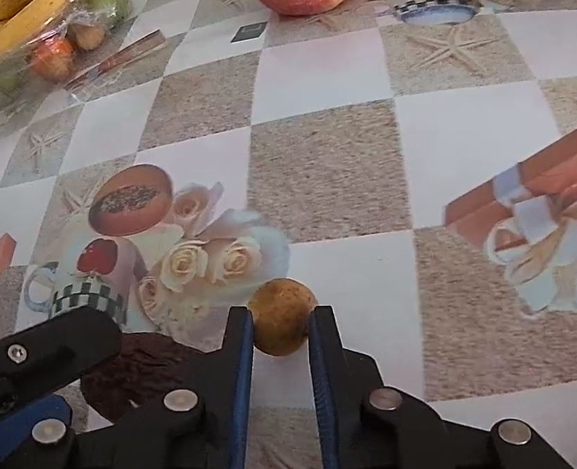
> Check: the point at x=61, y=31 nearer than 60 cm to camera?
yep
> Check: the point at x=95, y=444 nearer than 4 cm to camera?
nope
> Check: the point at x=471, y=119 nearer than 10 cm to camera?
nope
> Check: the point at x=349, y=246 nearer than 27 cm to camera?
yep
